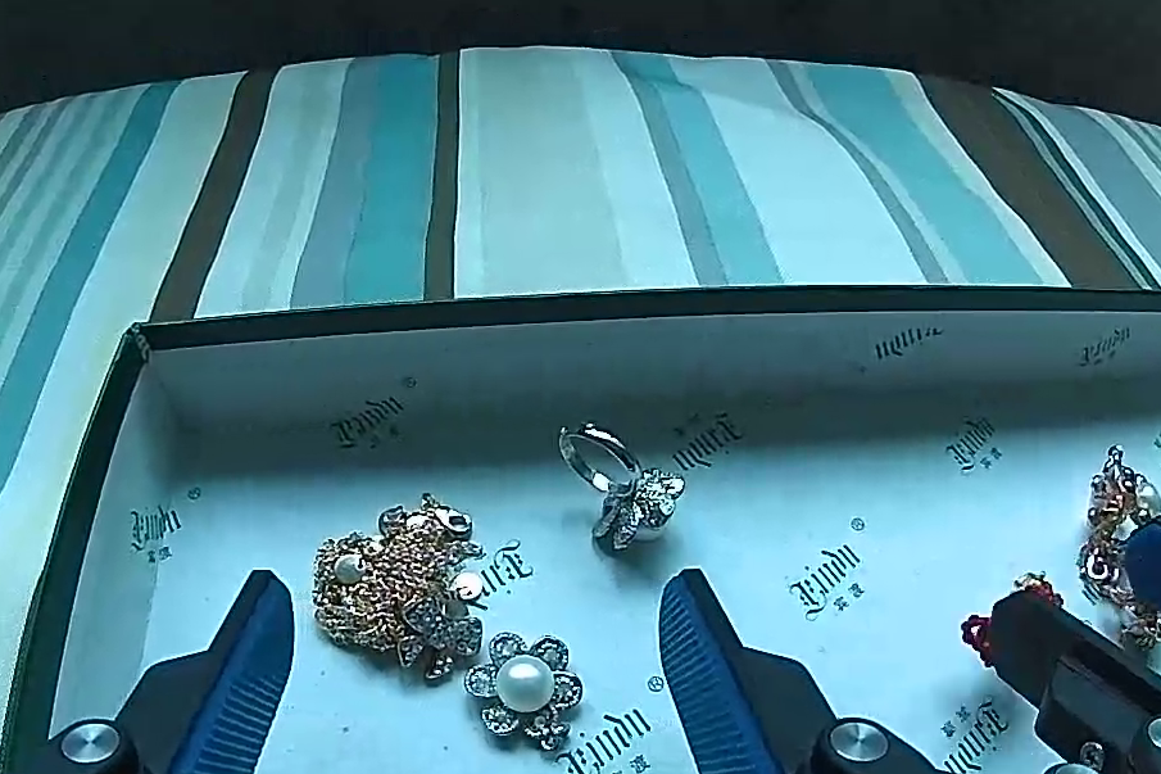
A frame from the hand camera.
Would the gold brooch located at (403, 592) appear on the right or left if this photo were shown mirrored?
right
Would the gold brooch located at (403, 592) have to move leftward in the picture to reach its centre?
no
